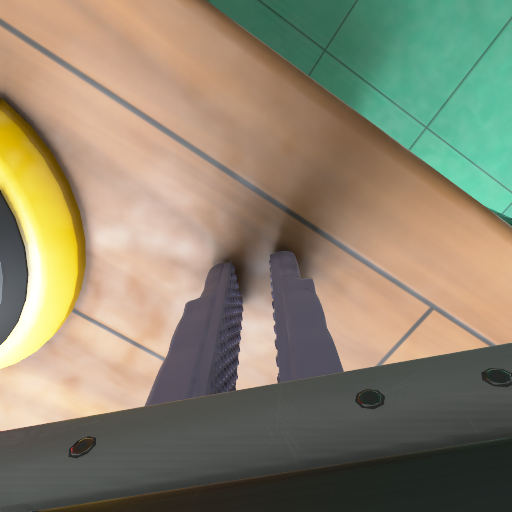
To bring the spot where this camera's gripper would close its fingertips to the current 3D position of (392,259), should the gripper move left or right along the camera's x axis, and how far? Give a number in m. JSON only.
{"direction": "right", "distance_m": 0.063}

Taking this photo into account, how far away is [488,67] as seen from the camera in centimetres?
88.5

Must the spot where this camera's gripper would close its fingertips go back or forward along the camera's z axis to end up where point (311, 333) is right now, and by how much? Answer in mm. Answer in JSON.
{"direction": "back", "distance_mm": 77}

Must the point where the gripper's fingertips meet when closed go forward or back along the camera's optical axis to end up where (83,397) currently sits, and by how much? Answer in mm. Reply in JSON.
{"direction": "forward", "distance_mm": 28}

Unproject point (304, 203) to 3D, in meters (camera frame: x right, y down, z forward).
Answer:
(0.021, -0.023, 0.172)

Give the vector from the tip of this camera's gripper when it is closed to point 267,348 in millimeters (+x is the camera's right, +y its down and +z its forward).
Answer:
(6, 35, 14)

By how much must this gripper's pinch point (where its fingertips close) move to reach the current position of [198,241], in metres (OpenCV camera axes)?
(-0.026, -0.018, -0.006)

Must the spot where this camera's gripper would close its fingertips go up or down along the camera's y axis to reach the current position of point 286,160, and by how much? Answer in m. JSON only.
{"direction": "up", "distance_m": 0.052}

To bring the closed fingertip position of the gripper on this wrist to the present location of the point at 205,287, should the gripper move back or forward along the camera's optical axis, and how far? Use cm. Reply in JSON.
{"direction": "back", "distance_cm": 2.5}

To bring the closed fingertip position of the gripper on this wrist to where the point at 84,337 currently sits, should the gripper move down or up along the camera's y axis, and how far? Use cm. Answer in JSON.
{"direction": "down", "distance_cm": 3.0}

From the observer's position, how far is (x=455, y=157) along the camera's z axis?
3.137 feet

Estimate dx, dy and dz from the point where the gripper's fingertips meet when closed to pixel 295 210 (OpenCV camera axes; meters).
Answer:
(0.017, -0.032, -0.012)

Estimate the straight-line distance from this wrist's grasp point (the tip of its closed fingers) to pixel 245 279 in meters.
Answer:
0.005

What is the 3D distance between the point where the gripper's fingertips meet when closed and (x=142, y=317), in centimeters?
6.0

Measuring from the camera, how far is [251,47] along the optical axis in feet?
0.498

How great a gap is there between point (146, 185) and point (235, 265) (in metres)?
0.053

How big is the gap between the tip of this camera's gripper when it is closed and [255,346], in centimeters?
3.7

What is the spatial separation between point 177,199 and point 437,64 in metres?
0.933

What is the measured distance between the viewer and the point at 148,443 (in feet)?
0.217

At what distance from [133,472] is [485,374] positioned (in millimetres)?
59
